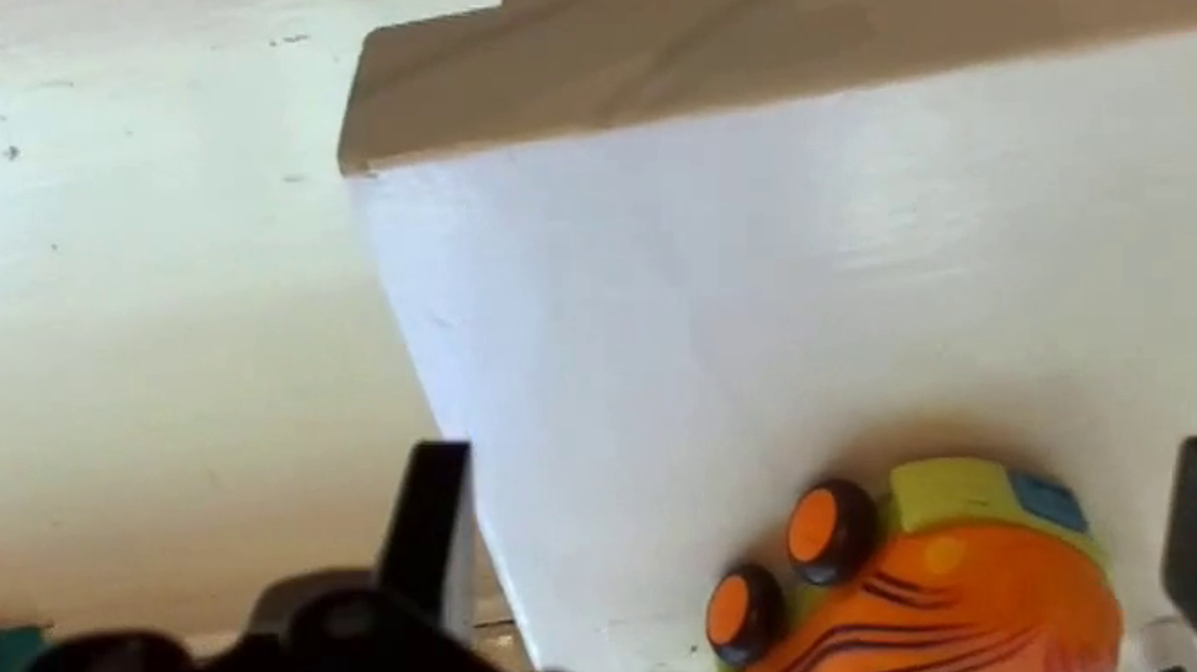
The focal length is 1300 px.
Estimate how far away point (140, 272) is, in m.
0.581
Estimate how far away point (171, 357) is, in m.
0.615
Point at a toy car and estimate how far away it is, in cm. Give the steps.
Location: (926, 662)
Opposite edges: (706, 625), (1117, 607)
Apparent size = √((1117 - 706)² + (625 - 607)²) = 411 px
Actual size ≈ 11.2 cm
Distance from the camera = focal length · actual size / apparent size = 1300 · 11.2 / 411 = 35.4 cm
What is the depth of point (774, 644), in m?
0.372
